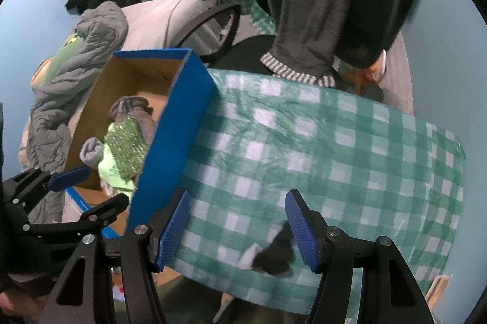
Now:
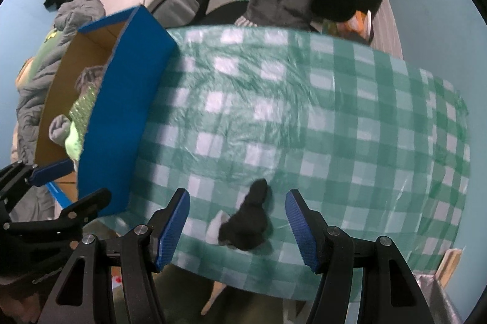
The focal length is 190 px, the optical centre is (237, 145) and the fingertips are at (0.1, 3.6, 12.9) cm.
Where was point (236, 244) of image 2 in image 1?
[265, 270]
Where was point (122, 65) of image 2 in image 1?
[174, 108]
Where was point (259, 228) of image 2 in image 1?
[286, 257]
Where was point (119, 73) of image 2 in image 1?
[172, 116]
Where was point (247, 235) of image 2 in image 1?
[278, 264]
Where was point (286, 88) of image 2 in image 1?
[315, 144]
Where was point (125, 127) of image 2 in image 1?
[171, 165]
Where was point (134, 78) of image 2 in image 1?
[182, 121]
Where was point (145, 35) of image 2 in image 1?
[193, 80]
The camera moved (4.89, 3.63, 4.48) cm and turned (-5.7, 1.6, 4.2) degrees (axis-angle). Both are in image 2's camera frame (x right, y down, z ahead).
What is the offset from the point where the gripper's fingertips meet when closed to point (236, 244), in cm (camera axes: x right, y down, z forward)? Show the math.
In image 1: (265, 270)
Lens distortion: too large to triangulate
Depth by eye ≈ 18.8 cm
Right of the camera ≈ -0.1 cm
Down from the camera ≈ 10.8 cm
Offset = (right, down, depth) − fingertips = (-0.1, 10.8, 18.8) − (0.1, 3.6, 12.9) = (-0.2, 7.2, 5.9) cm
Between the fingers? no
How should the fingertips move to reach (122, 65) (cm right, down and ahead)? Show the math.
In image 1: (174, 108)
Lens distortion: too large to triangulate
Depth by eye ≈ 19.3 cm
Right of the camera ≈ -14.6 cm
Down from the camera ≈ -10.2 cm
Offset = (right, down, depth) − fingertips = (-14.6, -10.2, 19.3) − (0.1, 3.6, 12.9) = (-14.7, -13.8, 6.4) cm
Between the fingers? no
